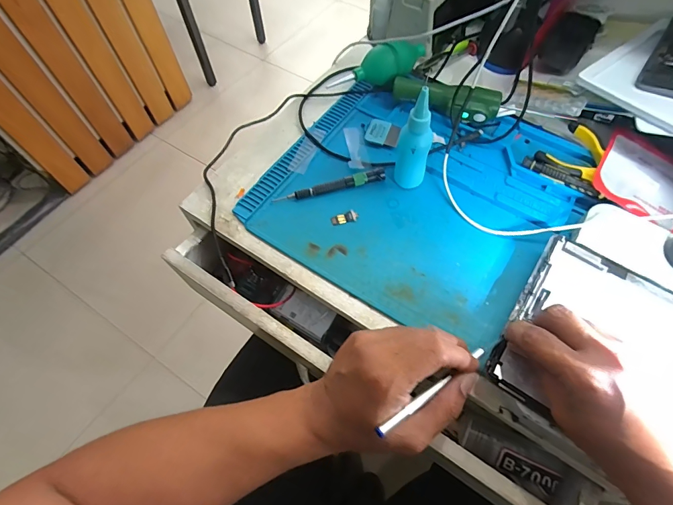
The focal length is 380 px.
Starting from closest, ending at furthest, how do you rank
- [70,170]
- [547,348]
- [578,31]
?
[547,348] < [578,31] < [70,170]

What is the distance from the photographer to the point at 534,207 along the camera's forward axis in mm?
422

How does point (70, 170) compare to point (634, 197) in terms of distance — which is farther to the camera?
point (70, 170)

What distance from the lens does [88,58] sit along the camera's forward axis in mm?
1192

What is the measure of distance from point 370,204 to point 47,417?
1.347 meters

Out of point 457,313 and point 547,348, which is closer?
point 547,348

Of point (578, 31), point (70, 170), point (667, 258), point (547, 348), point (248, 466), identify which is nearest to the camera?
point (547, 348)

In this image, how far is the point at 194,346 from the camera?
48.03 inches

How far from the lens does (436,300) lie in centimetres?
37.7

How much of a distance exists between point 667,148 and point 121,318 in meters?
1.432

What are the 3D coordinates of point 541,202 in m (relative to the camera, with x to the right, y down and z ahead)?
(0.236, -0.058, 0.424)

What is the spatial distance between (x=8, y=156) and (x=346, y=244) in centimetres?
159.6

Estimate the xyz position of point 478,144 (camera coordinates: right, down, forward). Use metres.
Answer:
(0.182, -0.138, 0.474)

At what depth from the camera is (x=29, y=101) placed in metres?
1.105

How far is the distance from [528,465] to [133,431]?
366mm

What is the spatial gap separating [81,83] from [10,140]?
0.260m

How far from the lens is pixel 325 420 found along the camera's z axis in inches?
11.90

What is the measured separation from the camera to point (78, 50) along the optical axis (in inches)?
45.61

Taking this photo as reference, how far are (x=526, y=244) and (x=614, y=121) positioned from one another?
0.812 feet

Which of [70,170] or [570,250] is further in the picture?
[70,170]

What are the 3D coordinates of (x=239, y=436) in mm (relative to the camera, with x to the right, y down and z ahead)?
(-80, 154, 322)

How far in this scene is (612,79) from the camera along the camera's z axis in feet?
1.431

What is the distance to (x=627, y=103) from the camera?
1.376ft
